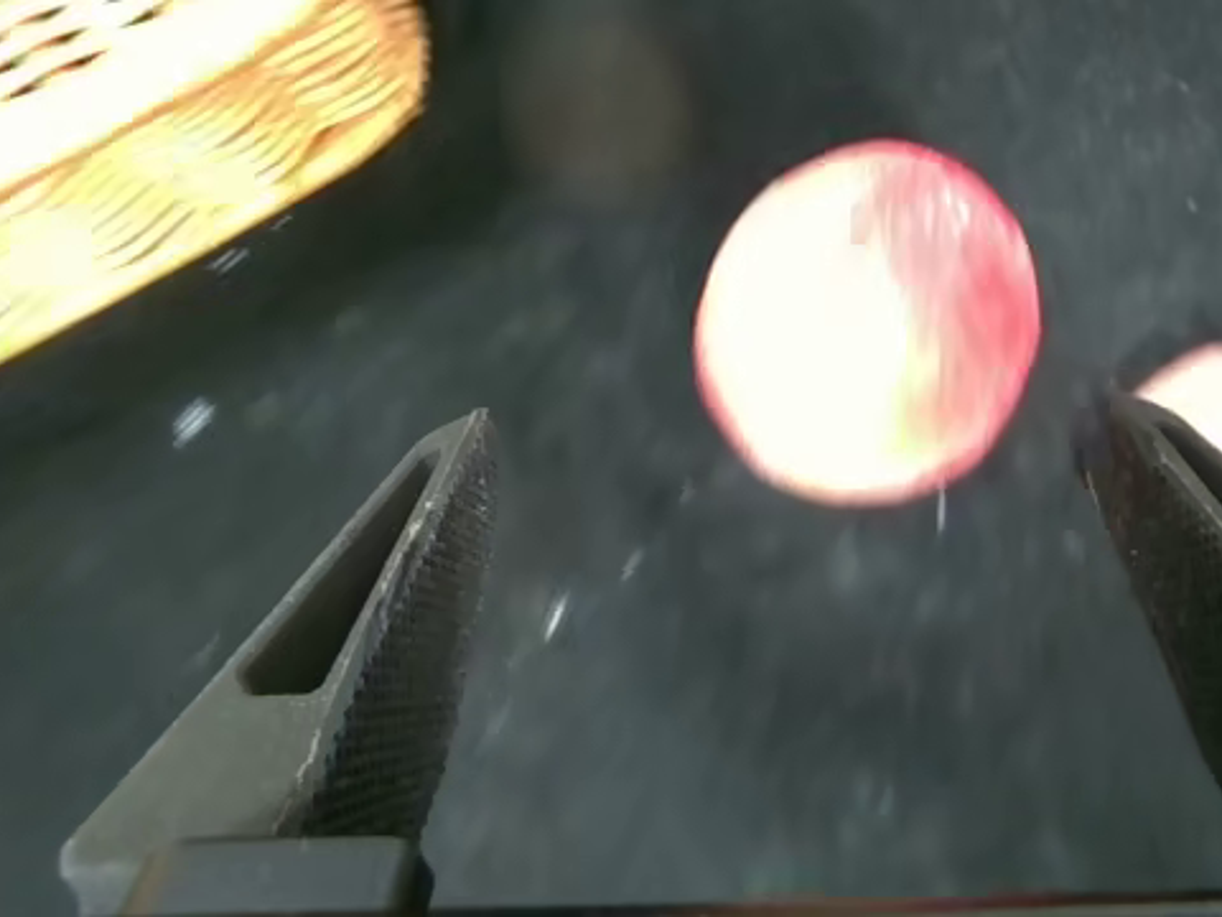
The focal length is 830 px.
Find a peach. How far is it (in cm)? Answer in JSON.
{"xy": [869, 322], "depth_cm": 14.9}
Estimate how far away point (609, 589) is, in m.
0.201
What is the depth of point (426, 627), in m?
0.092
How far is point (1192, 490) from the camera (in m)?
0.098
